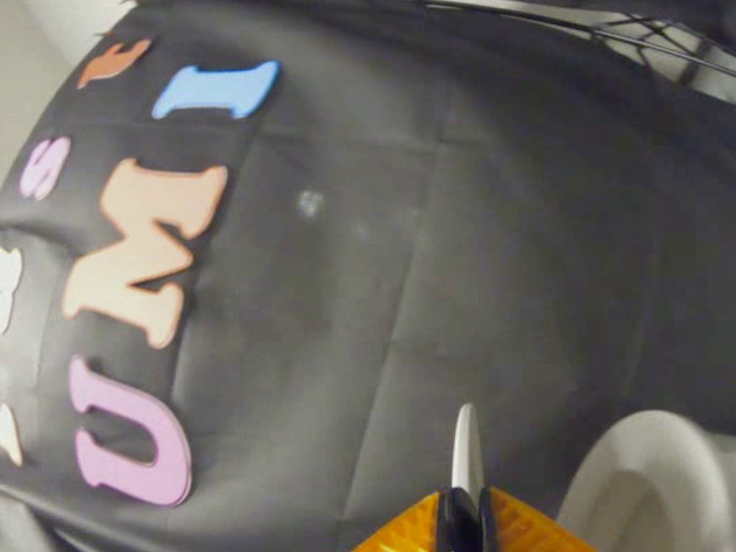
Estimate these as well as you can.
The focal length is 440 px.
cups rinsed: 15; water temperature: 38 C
Along the viewing direction, how far away is the surface at (431, 171) (centimetres)? Roughly is fine. Reply in plain English. Answer: The depth is 54 centimeters.
What's the camera depth reading for the surface at (419, 314) (centimetres)? Roughly is fine. Reply in plain English. Answer: Looks like 50 centimeters.
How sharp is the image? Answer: Somewhat soft and grainy
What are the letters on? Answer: A creased black sheet
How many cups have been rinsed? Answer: 15 cups
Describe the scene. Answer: A large black sheet fills most of the view, with colorful cut-out letters on its left side. A rounded white object sits at the lower right, and the orange gripper shows at the bottom edge. Thin dark bars are visible at the top right.
How far is the black cloth booth wall near (511, 247) from me, looking through this camera (centimetres)? Roughly is fine. Reply in plain English. Answer: Depth: 49 centimeters.
